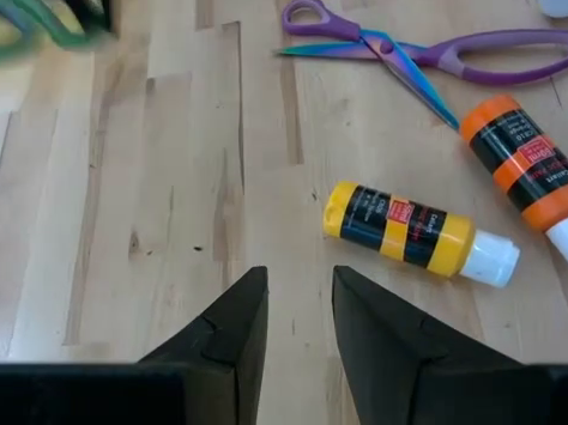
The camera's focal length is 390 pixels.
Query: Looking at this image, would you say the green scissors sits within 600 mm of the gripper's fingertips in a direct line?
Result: Yes
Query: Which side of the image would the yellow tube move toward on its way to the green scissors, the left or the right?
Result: Left
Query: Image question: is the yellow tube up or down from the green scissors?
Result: Down
